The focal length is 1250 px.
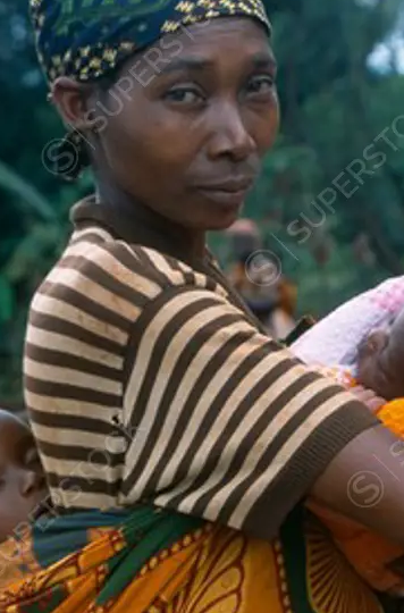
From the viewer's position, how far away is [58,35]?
1.64 m

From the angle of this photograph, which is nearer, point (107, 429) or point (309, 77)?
point (107, 429)

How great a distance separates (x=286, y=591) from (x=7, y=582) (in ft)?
1.18

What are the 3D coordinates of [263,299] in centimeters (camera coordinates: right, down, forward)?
(36, -4, 723)

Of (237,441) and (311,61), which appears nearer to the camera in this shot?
(237,441)

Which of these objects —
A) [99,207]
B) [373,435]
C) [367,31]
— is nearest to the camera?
[373,435]

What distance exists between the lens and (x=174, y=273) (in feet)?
4.83

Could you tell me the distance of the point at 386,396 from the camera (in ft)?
5.36

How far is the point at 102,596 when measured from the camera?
4.73ft

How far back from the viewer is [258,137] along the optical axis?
1599 millimetres

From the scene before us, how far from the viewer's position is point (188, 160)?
5.07 feet

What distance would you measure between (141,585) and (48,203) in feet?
39.8

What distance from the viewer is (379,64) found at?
14.8 metres

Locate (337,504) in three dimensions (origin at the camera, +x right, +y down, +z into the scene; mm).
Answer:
(151, 220, 1376)

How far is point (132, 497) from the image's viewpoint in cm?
146

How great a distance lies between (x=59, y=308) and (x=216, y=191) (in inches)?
9.7

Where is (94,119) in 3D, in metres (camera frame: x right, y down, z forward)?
(-0.13, -0.23, 1.61)

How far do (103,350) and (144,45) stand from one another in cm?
38

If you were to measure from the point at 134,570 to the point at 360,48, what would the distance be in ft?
43.5

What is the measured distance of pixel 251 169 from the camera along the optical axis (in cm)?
157

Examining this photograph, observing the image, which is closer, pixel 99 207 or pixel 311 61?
pixel 99 207

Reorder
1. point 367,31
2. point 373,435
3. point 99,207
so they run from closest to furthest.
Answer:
point 373,435 < point 99,207 < point 367,31

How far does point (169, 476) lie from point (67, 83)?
0.54m
